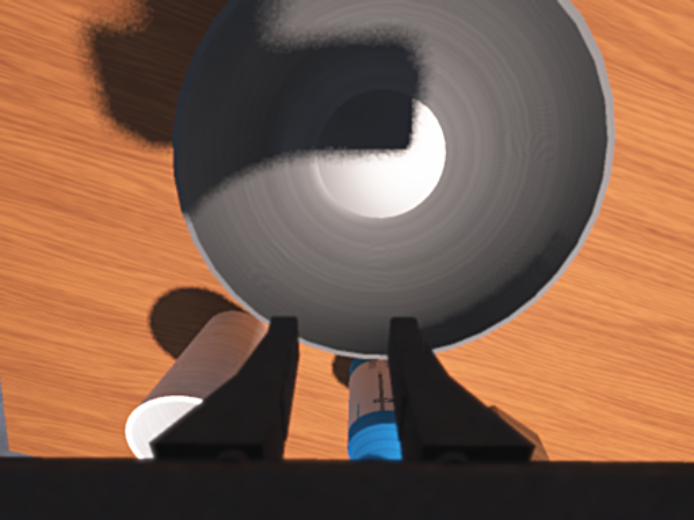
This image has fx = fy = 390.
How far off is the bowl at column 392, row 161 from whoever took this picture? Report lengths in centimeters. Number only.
24.3
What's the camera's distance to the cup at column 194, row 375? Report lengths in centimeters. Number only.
22.9
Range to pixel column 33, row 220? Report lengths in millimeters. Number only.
273
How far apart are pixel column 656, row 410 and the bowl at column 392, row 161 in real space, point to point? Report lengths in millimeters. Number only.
323
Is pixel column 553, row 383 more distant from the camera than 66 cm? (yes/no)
no
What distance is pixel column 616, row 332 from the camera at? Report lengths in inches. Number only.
11.9
